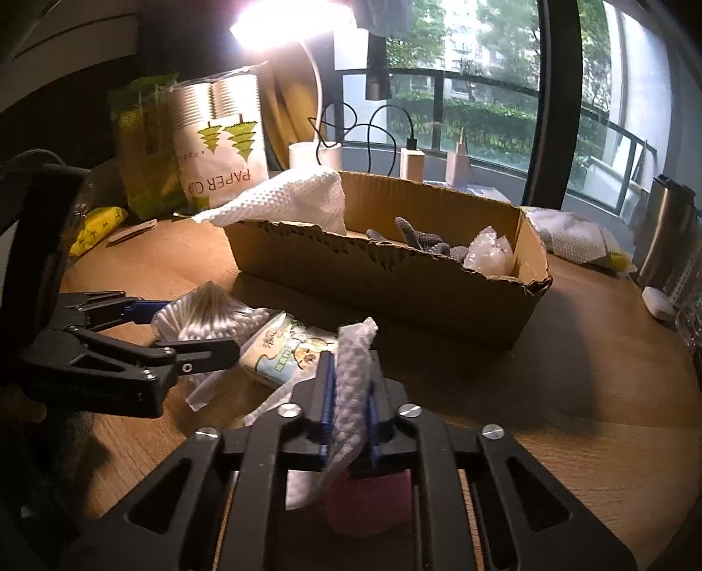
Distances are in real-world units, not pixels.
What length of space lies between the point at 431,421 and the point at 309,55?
17.92 inches

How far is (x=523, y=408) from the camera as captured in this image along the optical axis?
0.136 meters

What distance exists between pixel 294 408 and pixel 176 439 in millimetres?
118

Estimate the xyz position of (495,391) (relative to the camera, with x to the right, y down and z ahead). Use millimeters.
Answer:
(97, 68, 149)

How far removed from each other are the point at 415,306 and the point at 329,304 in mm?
72

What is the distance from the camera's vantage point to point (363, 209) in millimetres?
286

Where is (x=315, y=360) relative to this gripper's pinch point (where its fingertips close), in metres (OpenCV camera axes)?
(-0.019, 0.004, 0.018)

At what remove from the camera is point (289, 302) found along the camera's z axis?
0.222 m

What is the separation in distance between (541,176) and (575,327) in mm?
331

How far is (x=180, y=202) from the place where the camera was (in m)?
0.391

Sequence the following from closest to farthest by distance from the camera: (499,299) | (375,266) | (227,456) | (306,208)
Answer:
(227,456)
(499,299)
(375,266)
(306,208)

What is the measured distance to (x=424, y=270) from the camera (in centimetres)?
15.5

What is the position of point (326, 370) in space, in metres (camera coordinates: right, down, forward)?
(-0.008, 0.032, 0.100)

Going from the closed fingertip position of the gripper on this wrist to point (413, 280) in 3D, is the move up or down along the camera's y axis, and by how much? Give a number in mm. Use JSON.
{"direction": "up", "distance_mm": 41}

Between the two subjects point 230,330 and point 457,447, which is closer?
point 457,447

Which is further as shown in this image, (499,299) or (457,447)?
(499,299)

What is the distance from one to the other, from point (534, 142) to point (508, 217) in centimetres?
33.2

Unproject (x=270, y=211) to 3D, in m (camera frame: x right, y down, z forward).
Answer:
(-0.056, -0.055, 0.189)

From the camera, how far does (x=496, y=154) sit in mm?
525

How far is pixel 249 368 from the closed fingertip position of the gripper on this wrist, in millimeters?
63

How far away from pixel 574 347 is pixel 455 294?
13.5cm

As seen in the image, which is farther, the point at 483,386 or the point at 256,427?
the point at 483,386

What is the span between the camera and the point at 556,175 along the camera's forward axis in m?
0.345

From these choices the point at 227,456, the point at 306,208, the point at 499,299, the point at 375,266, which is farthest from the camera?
the point at 306,208

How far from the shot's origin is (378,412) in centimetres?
7.8

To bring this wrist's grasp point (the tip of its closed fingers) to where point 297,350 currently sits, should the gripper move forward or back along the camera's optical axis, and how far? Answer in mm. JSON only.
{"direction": "forward", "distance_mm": 24}

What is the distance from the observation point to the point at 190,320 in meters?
0.161
